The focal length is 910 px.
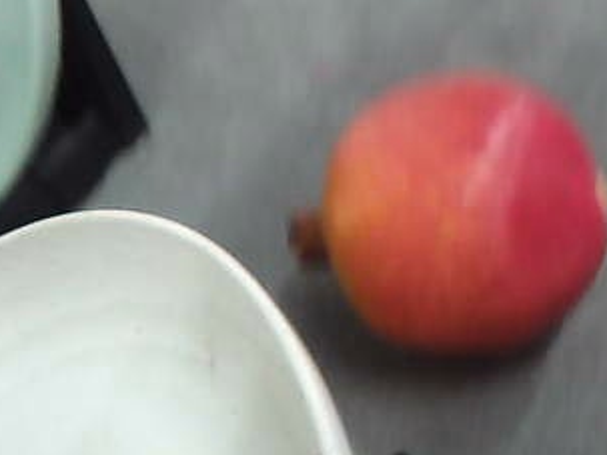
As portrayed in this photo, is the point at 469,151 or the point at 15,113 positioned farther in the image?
the point at 15,113

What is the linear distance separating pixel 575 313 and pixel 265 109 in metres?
0.168

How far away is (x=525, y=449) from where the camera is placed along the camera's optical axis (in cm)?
24.2

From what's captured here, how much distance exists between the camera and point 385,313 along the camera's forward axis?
236 mm

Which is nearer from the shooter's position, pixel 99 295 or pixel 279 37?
pixel 99 295

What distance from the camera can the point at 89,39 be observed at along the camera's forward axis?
13.90 inches

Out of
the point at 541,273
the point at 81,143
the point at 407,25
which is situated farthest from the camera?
the point at 407,25

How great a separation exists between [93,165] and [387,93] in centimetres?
12.1

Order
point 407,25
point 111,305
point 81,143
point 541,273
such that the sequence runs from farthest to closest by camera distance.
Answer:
point 407,25 > point 81,143 > point 541,273 > point 111,305

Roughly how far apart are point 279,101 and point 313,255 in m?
0.135

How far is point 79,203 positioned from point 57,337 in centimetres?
18.5

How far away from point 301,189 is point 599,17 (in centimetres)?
14.4

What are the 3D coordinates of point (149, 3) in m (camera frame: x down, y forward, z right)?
(-0.112, 0.469, -0.077)

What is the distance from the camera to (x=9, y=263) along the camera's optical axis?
7.34 inches

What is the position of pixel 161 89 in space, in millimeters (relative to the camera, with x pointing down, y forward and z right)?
(-61, 412, -63)

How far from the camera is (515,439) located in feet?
0.806

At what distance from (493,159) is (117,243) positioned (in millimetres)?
103

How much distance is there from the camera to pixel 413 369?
0.271 metres

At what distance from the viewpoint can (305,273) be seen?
1.023 feet

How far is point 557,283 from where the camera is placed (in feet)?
0.747

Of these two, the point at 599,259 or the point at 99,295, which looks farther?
the point at 599,259

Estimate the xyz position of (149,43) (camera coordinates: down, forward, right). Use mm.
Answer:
(-87, 442, -73)

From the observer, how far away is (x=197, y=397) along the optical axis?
160mm
